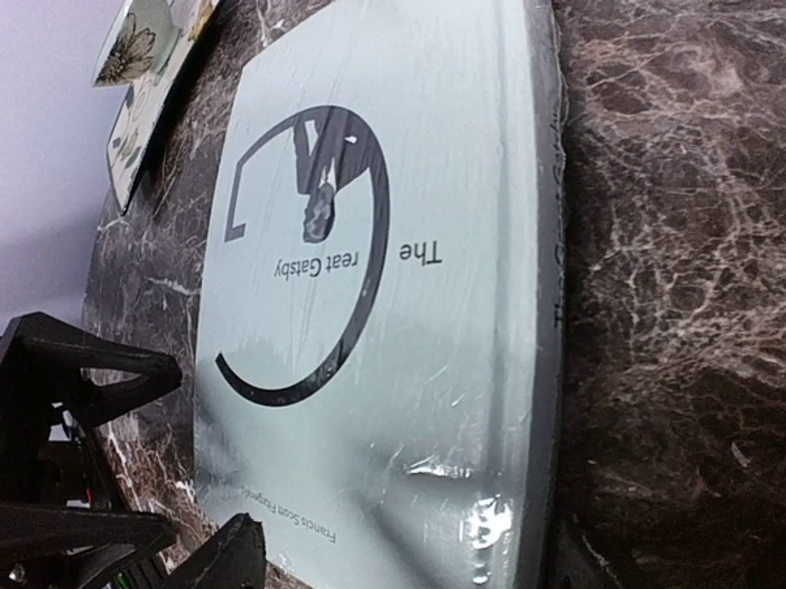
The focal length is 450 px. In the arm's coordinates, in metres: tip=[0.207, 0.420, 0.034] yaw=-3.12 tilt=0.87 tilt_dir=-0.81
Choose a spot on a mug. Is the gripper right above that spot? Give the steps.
Mug: at (144, 35)
Going straight down, the gripper lands at: (422, 534)
Gap right in the image ≈ -0.274 m
Gap up in the image ≈ 0.326 m
Image right, in the arm's axes = (cos(yaw), sin(yaw)) = (cos(-3.12), sin(-3.12)) = (-1.000, -0.022)
Image up, in the arm's axes = (-sin(yaw), cos(yaw)) = (0.022, -1.000)
Move = gap right · image right + gap up · image up = -0.274 · (-1.000, -0.022) + 0.326 · (0.022, -1.000) = (0.281, -0.320) m
Target = tip + move = (0.207, 0.420) + (0.281, -0.320) = (0.488, 0.100) m
Length of the move = √(0.281² + (-0.320)²) = 0.426 m
Lined up (within 0.02 m)? 0.426 ≥ 0.02, so no
